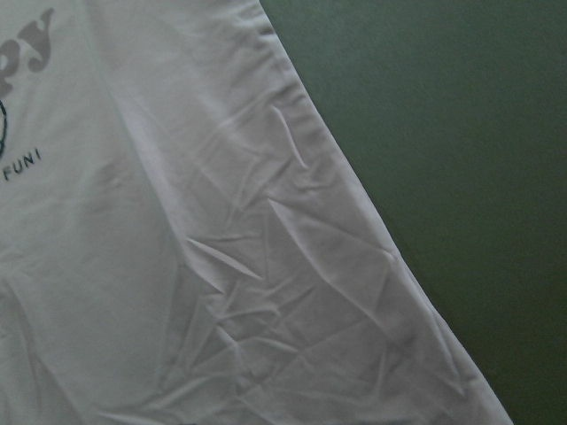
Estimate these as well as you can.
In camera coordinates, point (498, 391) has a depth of 19.5cm.
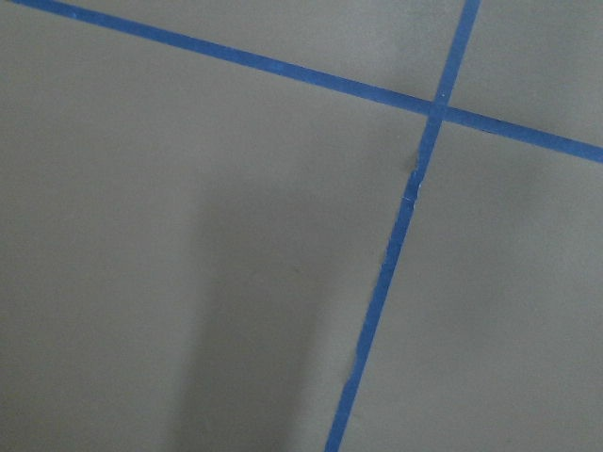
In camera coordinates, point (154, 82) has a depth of 33.3cm.
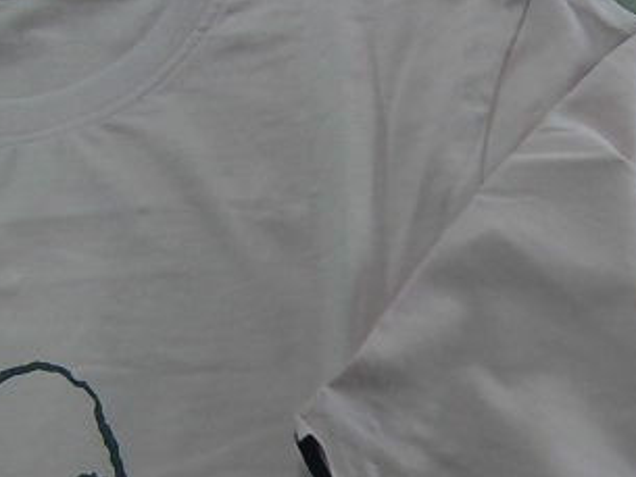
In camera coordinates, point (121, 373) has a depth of 33.0cm.
